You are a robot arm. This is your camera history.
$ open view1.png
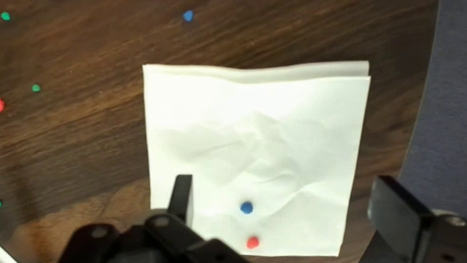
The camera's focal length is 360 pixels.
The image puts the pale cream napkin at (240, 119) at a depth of 202 mm.
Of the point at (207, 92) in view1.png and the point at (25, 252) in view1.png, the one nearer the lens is the point at (207, 92) in view1.png.
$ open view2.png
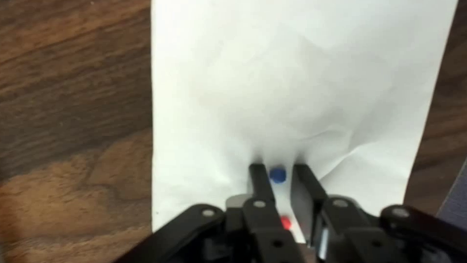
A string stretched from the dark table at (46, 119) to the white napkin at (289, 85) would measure 110 mm.
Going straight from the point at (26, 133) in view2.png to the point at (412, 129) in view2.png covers 176 mm.
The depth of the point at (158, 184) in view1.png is 215 mm.
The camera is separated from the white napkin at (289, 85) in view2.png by 158 mm.
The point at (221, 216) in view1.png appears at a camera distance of 224 mm.
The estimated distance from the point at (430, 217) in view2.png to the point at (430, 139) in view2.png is 64 mm.
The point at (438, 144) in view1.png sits 906 mm from the camera.
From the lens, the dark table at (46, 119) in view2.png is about 158 mm away.
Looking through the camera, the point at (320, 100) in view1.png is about 199 mm away.
